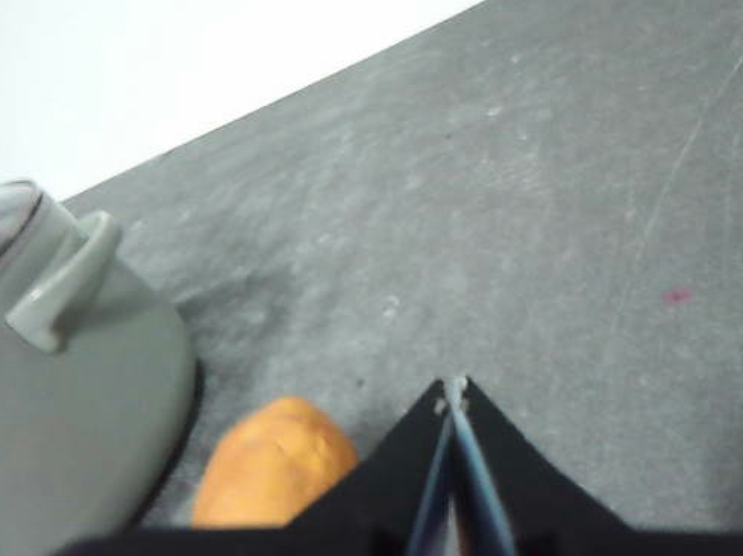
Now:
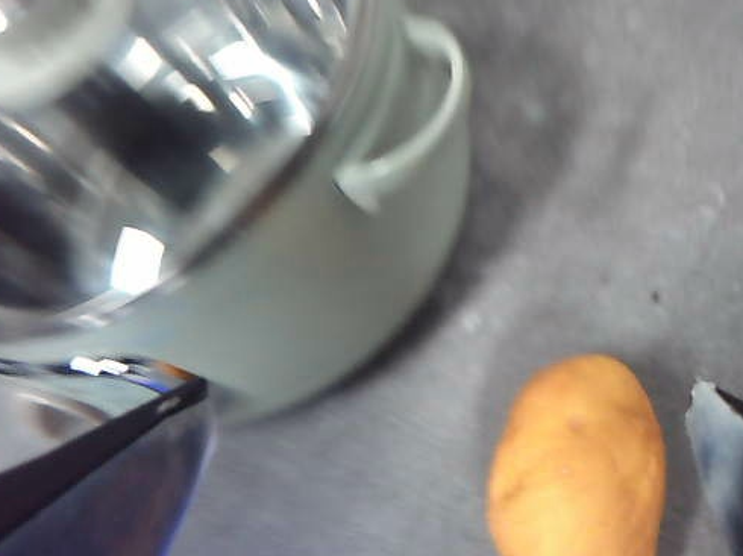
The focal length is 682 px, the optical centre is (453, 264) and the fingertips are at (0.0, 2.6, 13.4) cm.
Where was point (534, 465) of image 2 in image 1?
[218, 480]
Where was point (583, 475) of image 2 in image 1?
[252, 466]
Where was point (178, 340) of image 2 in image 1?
out of view
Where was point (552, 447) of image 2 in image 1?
[230, 462]
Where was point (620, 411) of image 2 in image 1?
[287, 417]
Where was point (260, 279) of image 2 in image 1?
out of view
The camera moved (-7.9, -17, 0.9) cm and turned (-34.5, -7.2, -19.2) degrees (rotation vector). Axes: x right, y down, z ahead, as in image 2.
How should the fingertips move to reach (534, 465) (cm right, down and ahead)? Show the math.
Match in image 1: (218, 480)
Lens distortion: small
With the camera's turn undone = (218, 480) rotated by (34.5, 7.2, 19.2) degrees = (319, -12)
Shift in y = -12 - 465 = -477 px
Pixels from centre = -12 - 264 = -276 px
Depth = (focal length × move down - pixels from centre × move ahead) / shift = (682 × (-17) - (-276) × 0.9) / (-477) = (-11594 - (-248.4)) / (-477) = -11345.6 / (-477) = 23.8 cm
Right of the camera = (x - centre x) × depth / focal length = (534 - 453) × 23.8 / 682 = 2.8 cm
Down from the camera = (y - centre y) × depth / focal length = (465 - 264) × 23.8 / 682 = 7.0 cm
From the fingertips = (right, down, depth) - fingertips = (2.8, 7.0, 23.8) - (0.0, 2.6, 13.4) = (2.8, 4.4, 10.4) cm
Would the fingertips close on that exact spot? no
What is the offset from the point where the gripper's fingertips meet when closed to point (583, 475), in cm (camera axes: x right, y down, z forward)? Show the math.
Match in image 1: (252, 466)
Lens distortion: small
With the camera's turn undone = (252, 466) rotated by (34.5, 7.2, 19.2) degrees = (354, -15)
Shift in y = -15 - 475 = -490 px
Pixels from centre = -15 - 264 = -279 px
Depth = (focal length × move down - pixels from centre × move ahead) / shift = (682 × (-17) - (-279) × 0.9) / (-490) = (-11594 - (-251.1)) / (-490) = -11342.9 / (-490) = 23.1 cm
Right of the camera = (x - centre x) × depth / focal length = (583 - 453) × 23.1 / 682 = 4.4 cm
Down from the camera = (y - centre y) × depth / focal length = (475 - 264) × 23.1 / 682 = 7.1 cm
From the fingertips = (right, down, depth) - fingertips = (4.4, 7.1, 23.1) - (0.0, 2.6, 13.4) = (4.4, 4.5, 9.7) cm
Would the fingertips close on that exact spot? no
